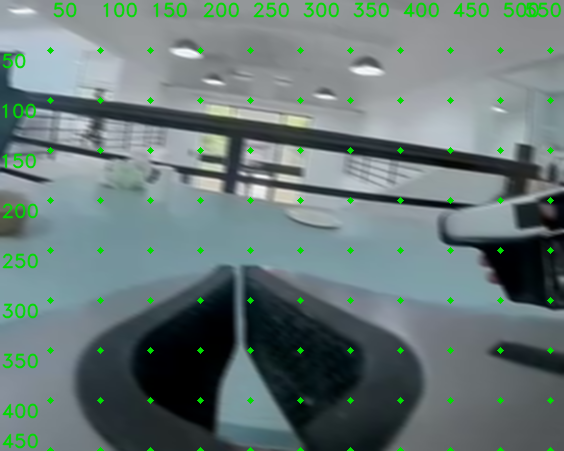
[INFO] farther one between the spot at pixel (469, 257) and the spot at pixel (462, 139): the spot at pixel (462, 139)
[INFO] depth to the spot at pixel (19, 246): 33 cm
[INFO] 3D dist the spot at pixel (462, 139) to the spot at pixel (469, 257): 427 cm
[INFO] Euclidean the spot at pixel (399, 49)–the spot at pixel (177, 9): 473 cm
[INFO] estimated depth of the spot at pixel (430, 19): 387 cm
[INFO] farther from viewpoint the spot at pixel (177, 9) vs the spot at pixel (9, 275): the spot at pixel (177, 9)
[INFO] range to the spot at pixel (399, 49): 493 cm
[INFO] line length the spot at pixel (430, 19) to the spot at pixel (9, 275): 585 cm
